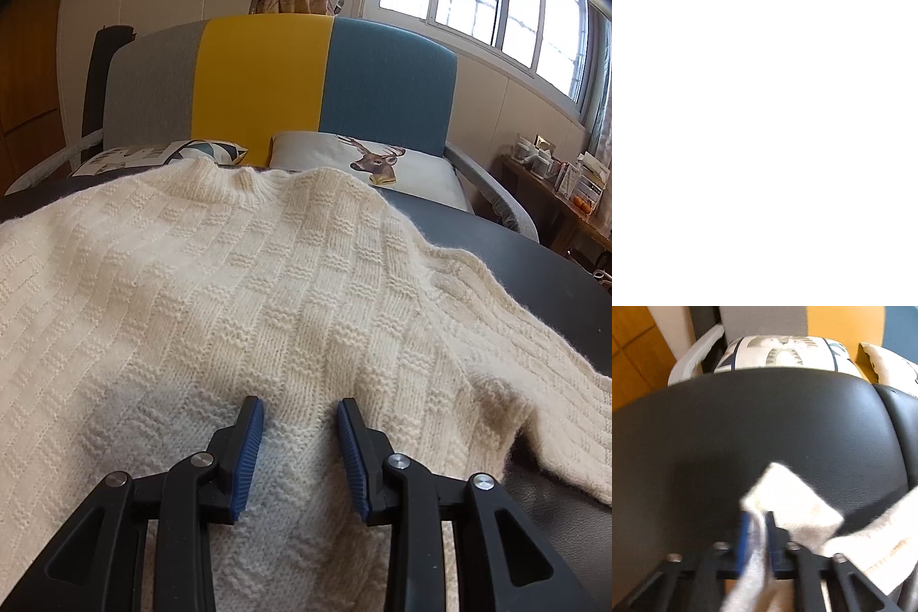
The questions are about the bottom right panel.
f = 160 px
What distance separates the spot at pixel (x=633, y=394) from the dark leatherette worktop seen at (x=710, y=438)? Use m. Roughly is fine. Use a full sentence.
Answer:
The segment joining the spot at pixel (x=633, y=394) and the dark leatherette worktop seen at (x=710, y=438) has a length of 0.95 m.
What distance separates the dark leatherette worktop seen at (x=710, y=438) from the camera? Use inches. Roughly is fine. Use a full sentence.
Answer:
From where the picture was taken, the dark leatherette worktop seen at (x=710, y=438) is about 7 in away.
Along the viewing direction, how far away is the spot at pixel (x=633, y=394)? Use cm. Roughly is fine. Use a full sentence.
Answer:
The z-distance from the camera to the spot at pixel (x=633, y=394) is 64 cm.
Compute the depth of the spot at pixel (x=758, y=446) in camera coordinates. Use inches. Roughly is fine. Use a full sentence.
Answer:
Looking through the camera, the spot at pixel (x=758, y=446) is about 7 in away.
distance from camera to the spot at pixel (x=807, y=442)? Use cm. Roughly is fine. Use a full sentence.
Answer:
From where the picture was taken, the spot at pixel (x=807, y=442) is about 17 cm away.
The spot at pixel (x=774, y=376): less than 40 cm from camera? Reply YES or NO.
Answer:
YES
